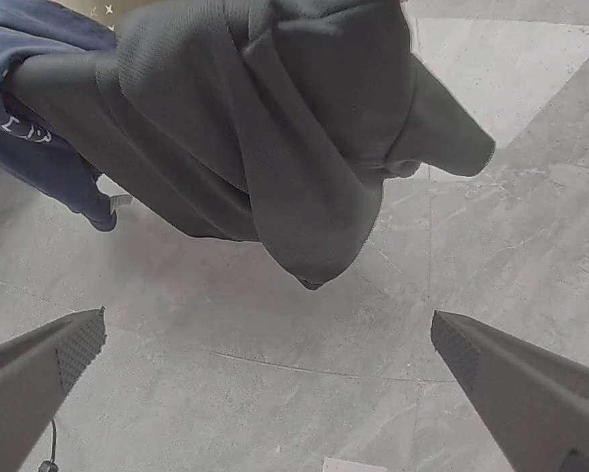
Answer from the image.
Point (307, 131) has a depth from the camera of 14.3 cm.
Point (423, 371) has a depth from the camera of 41.2 cm.
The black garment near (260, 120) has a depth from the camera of 14.0 cm.
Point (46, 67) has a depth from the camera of 16.3 cm.
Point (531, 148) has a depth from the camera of 41.2 cm.
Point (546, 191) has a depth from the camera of 40.4 cm.
